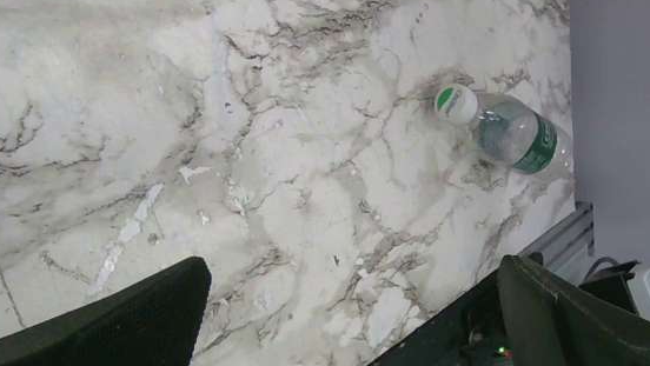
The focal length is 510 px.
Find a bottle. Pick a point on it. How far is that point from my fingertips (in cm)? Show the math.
Where the fingertips would meet: pixel (351, 266), depth ≈ 14.9 cm
Bottle: pixel (523, 142), depth ≈ 47.7 cm
Forward = object depth - fingertip depth = 47.7 - 14.9 = 32.8 cm
Right of the fingertips ≈ 14.4 cm
Down from the fingertips ≈ -7.5 cm
Distance = sqrt(forward^2 + right^2 + down^2) = sqrt(32.8^2 + 14.4^2 + (-7.5)^2) = 36.6 cm
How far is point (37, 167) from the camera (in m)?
0.215
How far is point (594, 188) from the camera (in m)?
0.796
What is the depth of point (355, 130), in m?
0.373
